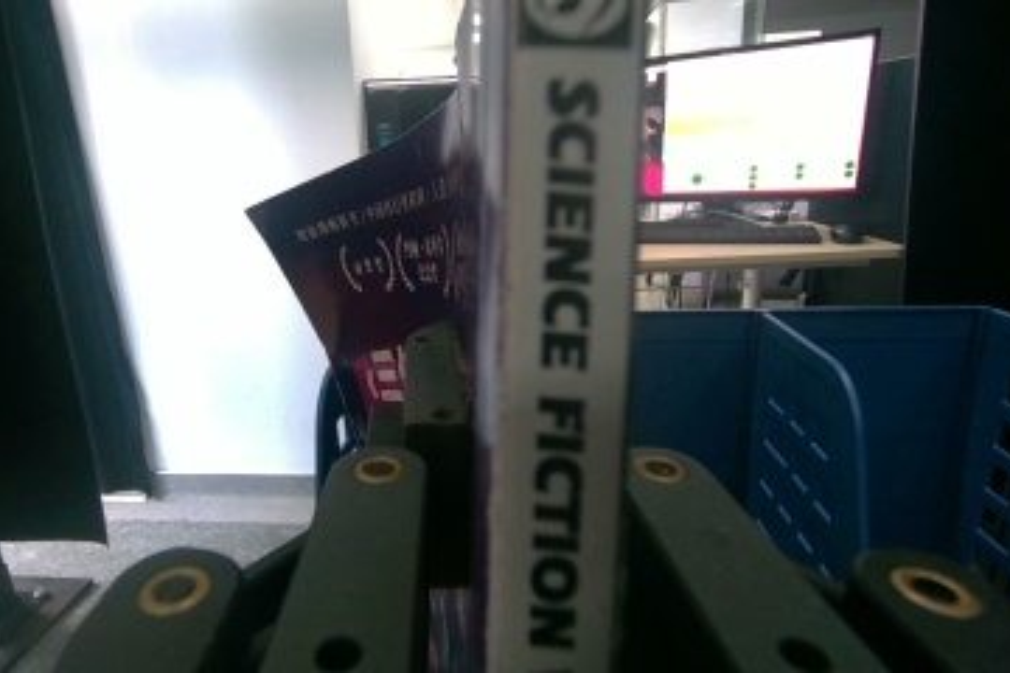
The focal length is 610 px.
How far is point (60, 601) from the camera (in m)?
1.412
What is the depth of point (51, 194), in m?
1.608
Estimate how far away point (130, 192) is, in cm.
170.7
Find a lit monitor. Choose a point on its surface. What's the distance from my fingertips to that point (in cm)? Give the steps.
Where the fingertips would meet: at (479, 371), depth ≈ 11.2 cm
Lit monitor: at (764, 113), depth ≈ 145.3 cm
Forward = object depth − fingertip depth = 145.3 − 11.2 = 134.1 cm
Right of the fingertips ≈ 79.1 cm
Down from the fingertips ≈ -54.0 cm
Straight-line distance = √(forward² + right² + down²) = √(134.1² + 79.1² + (-54.0)²) = 164.8 cm
